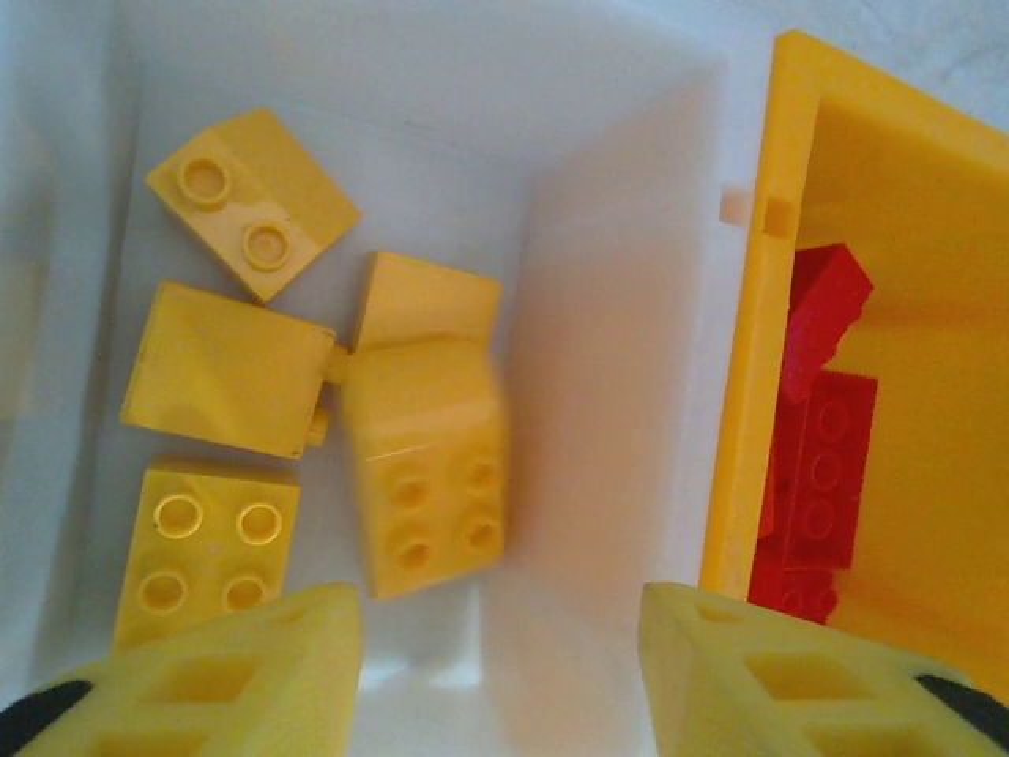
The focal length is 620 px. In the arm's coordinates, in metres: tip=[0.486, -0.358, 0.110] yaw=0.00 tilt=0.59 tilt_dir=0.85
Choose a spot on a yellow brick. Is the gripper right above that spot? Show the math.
Yellow brick: pixel (229, 371)
Going straight down, the gripper lands at: (407, 532)
Gap right in the picture ≈ -0.036 m
Gap up in the picture ≈ 0.037 m
Picture right, in the arm's axes = (cos(yaw), sin(yaw)) = (cos(0.00), sin(0.00)) = (1.000, 0.000)
Picture up, in the arm's axes = (-sin(yaw), cos(yaw)) = (0.000, 1.000)
Move = gap right × picture right + gap up × picture up = -0.036 × (1.000, 0.000) + 0.037 × (0.000, 1.000) = (-0.036, 0.037) m
Target = tip + move = (0.486, -0.358) + (-0.036, 0.037) = (0.450, -0.321) m
Length of the move = √((-0.036)² + 0.037²) = 0.052 m
Lined up (within 0.02 m)? 0.052 ≥ 0.02, so no
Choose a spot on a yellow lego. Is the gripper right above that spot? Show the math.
Yellow lego: pixel (243, 185)
Going straight down, the gripper lands at: (407, 532)
Gap right in the picture ≈ -0.033 m
Gap up in the picture ≈ 0.074 m
Picture right, in the arm's axes = (cos(yaw), sin(yaw)) = (cos(0.00), sin(0.00)) = (1.000, 0.000)
Picture up, in the arm's axes = (-sin(yaw), cos(yaw)) = (0.000, 1.000)
Move = gap right × picture right + gap up × picture up = -0.033 × (1.000, 0.000) + 0.074 × (0.000, 1.000) = (-0.033, 0.074) m
Target = tip + move = (0.486, -0.358) + (-0.033, 0.074) = (0.453, -0.284) m
Length of the move = √((-0.033)² + 0.074²) = 0.081 m
Lined up (within 0.02 m)? 0.081 ≥ 0.02, so no
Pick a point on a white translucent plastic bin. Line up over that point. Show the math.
White translucent plastic bin: pixel (558, 149)
Going straight down, the gripper lands at: (407, 532)
Gap right in the picture ≈ 0.041 m
Gap up in the picture ≈ 0.092 m
Picture right, in the arm's axes = (cos(yaw), sin(yaw)) = (cos(0.00), sin(0.00)) = (1.000, 0.000)
Picture up, in the arm's axes = (-sin(yaw), cos(yaw)) = (0.000, 1.000)
Move = gap right × picture right + gap up × picture up = 0.041 × (1.000, 0.000) + 0.092 × (0.000, 1.000) = (0.041, 0.092) m
Target = tip + move = (0.486, -0.358) + (0.041, 0.092) = (0.527, -0.266) m
Length of the move = √(0.041² + 0.092²) = 0.101 m
Lined up to begin with (within 0.02 m)? 0.101 ≥ 0.02, so no
